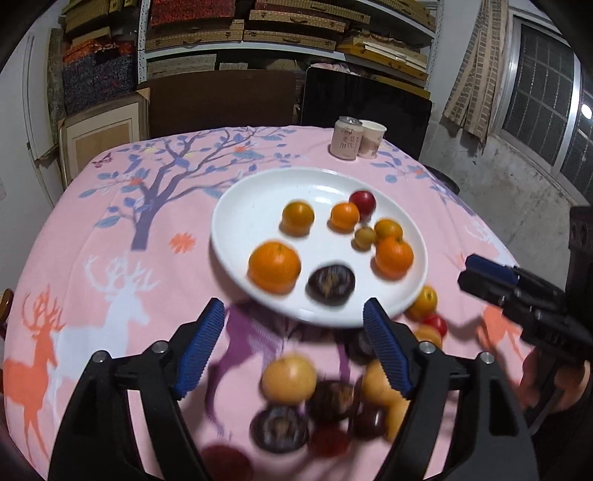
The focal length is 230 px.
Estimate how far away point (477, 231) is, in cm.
34.9
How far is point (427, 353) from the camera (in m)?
0.07
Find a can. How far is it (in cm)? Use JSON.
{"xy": [347, 139], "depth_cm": 44.4}
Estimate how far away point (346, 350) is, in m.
0.18
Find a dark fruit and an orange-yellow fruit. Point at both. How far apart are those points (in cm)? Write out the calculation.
Dark fruit: at (278, 430), depth ≈ 11.6 cm
Orange-yellow fruit: at (274, 266), depth ≈ 18.8 cm
Difference in the image plane ≈ 10.8 cm
Depth difference = 18.8 − 11.6 = 7.2 cm
Distance = √(difference in the image plane² + depth difference²) = √(10.8² + 7.2²) = 13.0 cm
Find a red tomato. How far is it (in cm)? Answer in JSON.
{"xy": [433, 319], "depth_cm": 19.0}
